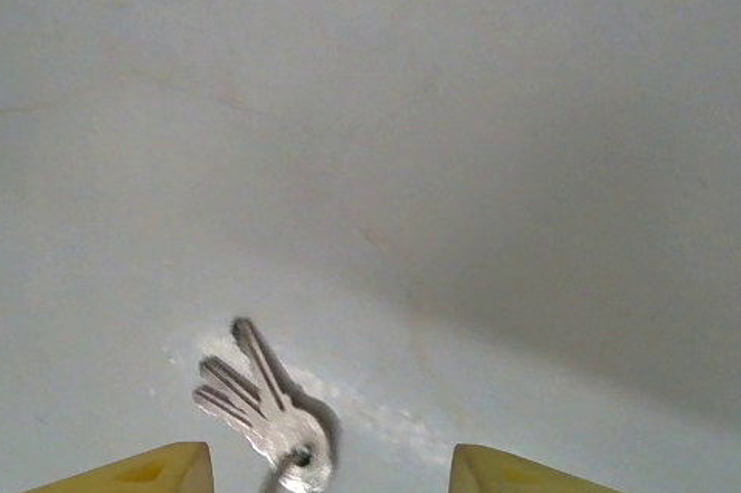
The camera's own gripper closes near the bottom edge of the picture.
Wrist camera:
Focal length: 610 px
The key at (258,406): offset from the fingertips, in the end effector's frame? 0.7 in left; 1.1 in down; 1.9 in forward
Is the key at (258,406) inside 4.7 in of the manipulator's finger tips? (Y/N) Y
